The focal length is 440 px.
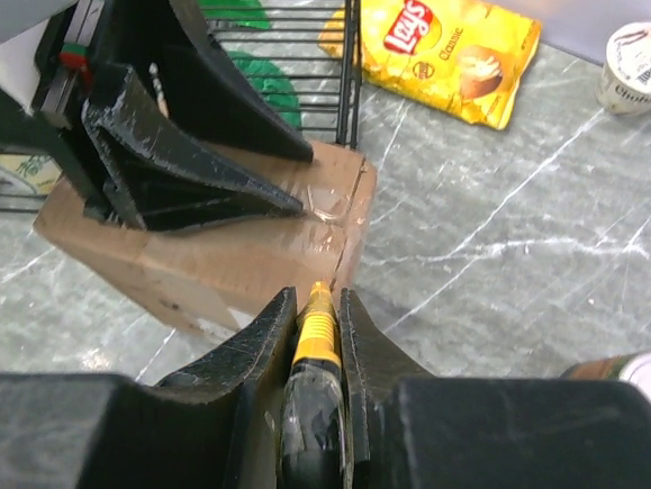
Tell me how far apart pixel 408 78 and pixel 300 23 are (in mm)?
177

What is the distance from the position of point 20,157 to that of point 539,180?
53.2 centimetres

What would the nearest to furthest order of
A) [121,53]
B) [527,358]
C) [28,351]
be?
[121,53] < [527,358] < [28,351]

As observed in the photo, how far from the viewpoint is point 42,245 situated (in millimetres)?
494

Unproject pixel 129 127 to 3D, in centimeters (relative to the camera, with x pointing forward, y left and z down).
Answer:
(14.5, 6.4, -3.8)

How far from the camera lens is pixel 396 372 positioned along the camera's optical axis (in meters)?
0.08

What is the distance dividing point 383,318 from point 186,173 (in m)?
0.30

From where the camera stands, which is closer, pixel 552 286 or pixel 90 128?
pixel 90 128

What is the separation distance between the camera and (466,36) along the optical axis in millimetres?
515

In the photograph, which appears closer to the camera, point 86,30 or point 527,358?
point 86,30

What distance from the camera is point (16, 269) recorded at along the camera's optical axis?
487 mm

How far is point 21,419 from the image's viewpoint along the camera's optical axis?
32 mm

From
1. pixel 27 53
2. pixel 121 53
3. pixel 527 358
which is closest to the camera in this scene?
pixel 27 53

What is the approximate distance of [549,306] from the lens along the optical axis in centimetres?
42.6

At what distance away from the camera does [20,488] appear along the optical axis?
0.03 meters

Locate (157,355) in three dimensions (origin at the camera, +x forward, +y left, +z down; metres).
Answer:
(0.442, 0.167, 0.111)

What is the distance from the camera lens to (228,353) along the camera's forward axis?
0.09 meters

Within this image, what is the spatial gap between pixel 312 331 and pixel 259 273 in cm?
12.4

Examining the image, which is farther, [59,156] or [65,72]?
[59,156]

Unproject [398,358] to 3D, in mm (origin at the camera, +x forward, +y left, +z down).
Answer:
(87, -14, 22)

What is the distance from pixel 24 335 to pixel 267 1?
0.50 metres

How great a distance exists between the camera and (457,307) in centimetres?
43.3

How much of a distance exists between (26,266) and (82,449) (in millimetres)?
553
